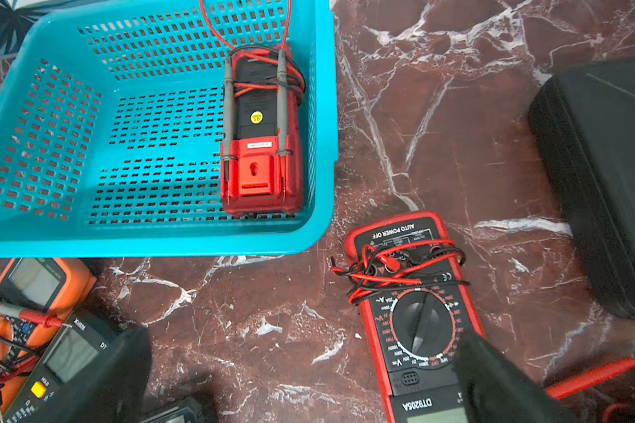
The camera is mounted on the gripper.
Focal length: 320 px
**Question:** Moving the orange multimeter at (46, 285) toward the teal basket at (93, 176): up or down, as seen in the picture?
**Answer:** Up.

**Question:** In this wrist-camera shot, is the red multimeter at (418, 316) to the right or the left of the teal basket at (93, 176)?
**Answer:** Right.

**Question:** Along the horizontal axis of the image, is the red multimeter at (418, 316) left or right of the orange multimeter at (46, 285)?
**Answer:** Right.

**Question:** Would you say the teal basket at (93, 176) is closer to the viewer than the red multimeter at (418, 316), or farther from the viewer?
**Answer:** Farther.

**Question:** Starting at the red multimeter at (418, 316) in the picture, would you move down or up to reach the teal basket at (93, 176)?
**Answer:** Up.

